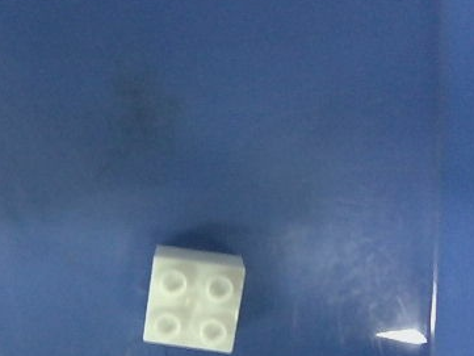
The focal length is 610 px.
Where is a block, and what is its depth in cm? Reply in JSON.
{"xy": [196, 288], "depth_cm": 24.9}
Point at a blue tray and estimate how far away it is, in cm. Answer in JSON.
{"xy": [3, 100], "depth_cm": 26.3}
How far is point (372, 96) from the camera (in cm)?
25.4
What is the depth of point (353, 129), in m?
0.257
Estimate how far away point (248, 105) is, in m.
0.259
